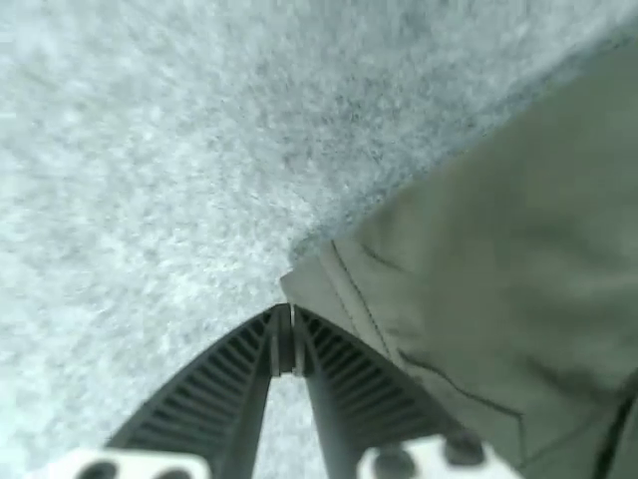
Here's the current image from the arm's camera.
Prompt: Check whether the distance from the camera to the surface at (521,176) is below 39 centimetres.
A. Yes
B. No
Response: A. Yes

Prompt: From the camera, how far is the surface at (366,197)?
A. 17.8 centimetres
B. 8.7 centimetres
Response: A. 17.8 centimetres

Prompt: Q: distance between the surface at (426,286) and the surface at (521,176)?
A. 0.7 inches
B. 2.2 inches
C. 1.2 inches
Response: B. 2.2 inches

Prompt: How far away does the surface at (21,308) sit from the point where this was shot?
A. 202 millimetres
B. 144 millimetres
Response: A. 202 millimetres

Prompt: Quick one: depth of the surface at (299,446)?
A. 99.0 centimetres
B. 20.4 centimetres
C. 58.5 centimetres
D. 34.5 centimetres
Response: B. 20.4 centimetres

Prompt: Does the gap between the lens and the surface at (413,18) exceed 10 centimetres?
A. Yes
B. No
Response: A. Yes

